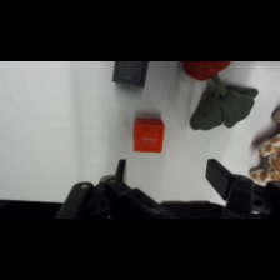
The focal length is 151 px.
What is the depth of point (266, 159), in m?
0.333
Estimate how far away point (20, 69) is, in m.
0.294
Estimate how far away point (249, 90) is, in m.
0.286
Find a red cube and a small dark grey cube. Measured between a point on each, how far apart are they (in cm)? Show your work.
Red cube: pixel (149, 134), depth ≈ 28.1 cm
Small dark grey cube: pixel (130, 73), depth ≈ 24.9 cm
Difference in the image plane ≈ 10.5 cm
Depth difference = 28.1 − 24.9 = 3.2 cm
Distance = √(difference in the image plane² + depth difference²) = √(10.5² + 3.2²) = 11.0 cm
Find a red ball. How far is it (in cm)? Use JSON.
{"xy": [205, 68], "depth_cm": 23.0}
